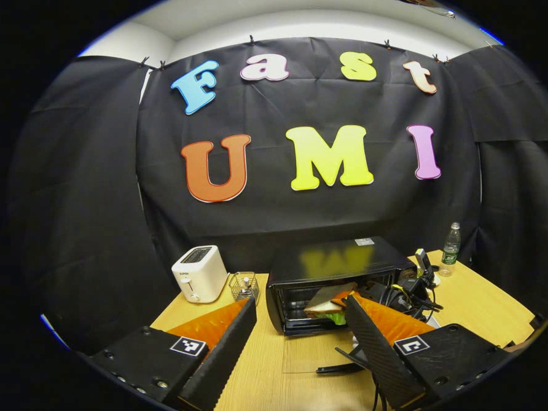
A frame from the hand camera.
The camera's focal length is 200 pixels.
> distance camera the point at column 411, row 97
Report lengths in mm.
640
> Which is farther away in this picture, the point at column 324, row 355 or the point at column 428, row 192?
point at column 428, row 192
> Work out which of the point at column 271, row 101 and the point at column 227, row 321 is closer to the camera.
point at column 227, row 321
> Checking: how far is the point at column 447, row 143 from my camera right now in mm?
632
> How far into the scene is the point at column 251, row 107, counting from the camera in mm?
737
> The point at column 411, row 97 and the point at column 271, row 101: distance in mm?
679
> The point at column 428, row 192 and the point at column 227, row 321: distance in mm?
924
